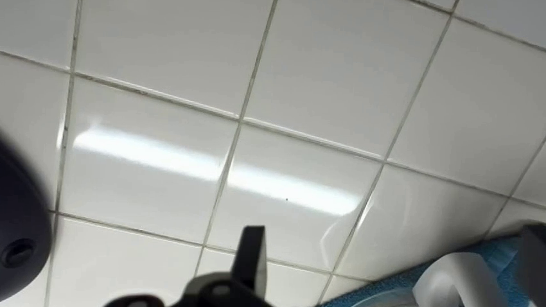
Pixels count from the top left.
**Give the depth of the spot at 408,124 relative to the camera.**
13.2 inches

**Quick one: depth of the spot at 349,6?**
11.8 inches

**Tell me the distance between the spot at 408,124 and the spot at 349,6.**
3.7 inches

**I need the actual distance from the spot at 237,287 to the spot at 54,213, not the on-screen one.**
11.6 inches

